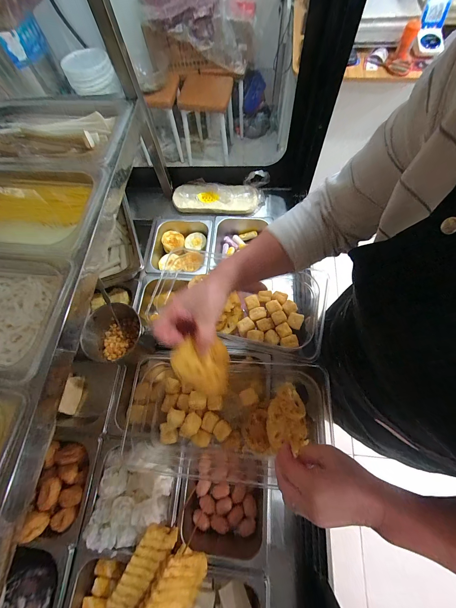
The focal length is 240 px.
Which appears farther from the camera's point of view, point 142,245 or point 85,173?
point 142,245

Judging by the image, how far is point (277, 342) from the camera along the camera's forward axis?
0.478 m

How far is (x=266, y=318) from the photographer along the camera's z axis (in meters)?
0.496

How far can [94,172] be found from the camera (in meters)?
0.398

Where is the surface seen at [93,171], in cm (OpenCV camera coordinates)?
(-22.1, -21.8, 39.8)

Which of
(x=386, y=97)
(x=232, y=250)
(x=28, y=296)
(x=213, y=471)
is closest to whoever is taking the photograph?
(x=28, y=296)

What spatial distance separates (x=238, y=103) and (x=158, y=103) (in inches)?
21.99

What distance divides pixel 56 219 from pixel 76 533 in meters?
0.538

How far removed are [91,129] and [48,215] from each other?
193 millimetres

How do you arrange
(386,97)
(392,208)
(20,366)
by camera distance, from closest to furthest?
(392,208) < (20,366) < (386,97)

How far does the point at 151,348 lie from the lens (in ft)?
1.650

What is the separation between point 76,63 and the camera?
136.5cm

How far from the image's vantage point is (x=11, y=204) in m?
0.433

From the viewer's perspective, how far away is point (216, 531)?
446 millimetres

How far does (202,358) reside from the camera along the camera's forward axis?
0.997 ft

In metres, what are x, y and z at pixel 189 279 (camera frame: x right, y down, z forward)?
(-0.094, -0.060, 0.583)

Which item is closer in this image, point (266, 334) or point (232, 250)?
point (266, 334)

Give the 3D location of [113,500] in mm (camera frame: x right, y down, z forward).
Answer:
(-197, 336, 414)

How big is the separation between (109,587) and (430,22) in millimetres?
1815

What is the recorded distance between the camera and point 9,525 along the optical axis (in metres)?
0.395

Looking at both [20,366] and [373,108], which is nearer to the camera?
[20,366]

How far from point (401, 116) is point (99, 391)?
0.713m

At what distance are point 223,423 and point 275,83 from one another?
79.71 inches
